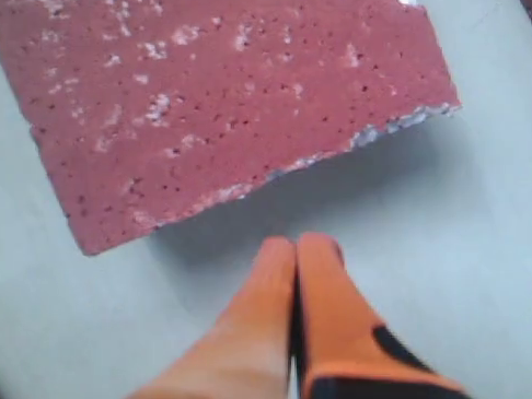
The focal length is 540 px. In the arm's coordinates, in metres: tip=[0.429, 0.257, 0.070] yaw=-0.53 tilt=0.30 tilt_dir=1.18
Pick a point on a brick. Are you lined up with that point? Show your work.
Brick: at (206, 47)
Going straight down, the gripper lands at: (306, 205)
Gap right in the image ≈ -0.028 m
Gap up in the image ≈ 0.054 m
Image right, in the arm's axes = (cos(yaw), sin(yaw)) = (cos(-0.53), sin(-0.53)) = (0.863, -0.506)
Image up, in the arm's axes = (-sin(yaw), cos(yaw)) = (0.506, 0.863)
Move = gap right × image right + gap up × image up = -0.028 × (0.863, -0.506) + 0.054 × (0.506, 0.863) = (0.003, 0.061) m
New position = tip + move = (0.429, 0.257) + (0.003, 0.061) = (0.432, 0.318) m
Length of the move = √(0.003² + 0.061²) = 0.061 m
Lined up (within 0.02 m)? 0.061 ≥ 0.02, so no
